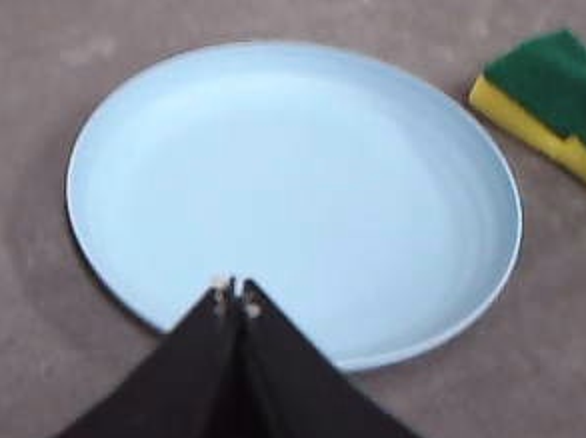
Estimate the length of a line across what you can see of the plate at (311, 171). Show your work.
Real size ≈ 20.4 cm
Opposite edges: (72, 150), (519, 247)
Size in the image = √((519 - 72)² + (247 - 150)²) = 457 px
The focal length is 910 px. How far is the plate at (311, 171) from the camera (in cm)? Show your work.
Depth = focal length · real size / size in the image = 910 · 20.4 / 457 = 40.6 cm
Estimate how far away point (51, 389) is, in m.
0.349
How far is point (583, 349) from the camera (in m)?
0.380
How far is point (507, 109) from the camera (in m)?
0.476
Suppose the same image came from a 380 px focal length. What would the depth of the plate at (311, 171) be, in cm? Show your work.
Depth = focal length · real size / size in the image = 380 · 20.4 / 457 = 17.0 cm
